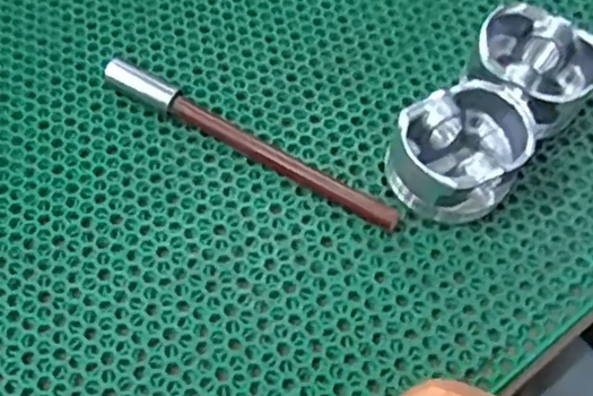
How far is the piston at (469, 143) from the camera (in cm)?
45.8
